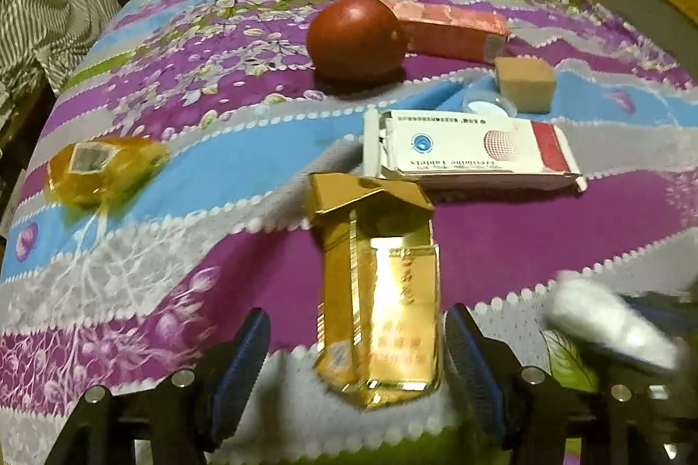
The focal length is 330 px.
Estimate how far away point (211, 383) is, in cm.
7.4
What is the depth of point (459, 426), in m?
0.114
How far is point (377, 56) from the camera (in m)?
0.206
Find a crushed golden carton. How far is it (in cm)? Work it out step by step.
Position in the image: (378, 312)
Edge pixels: (322, 292), (438, 286)
Span in pixels = sqrt((438 - 322)**2 + (292 - 286)**2) = 116 px
Real span ~ 4.7 cm
Depth = focal length * real span / span in pixels = 330 * 4.7 / 116 = 13.4 cm
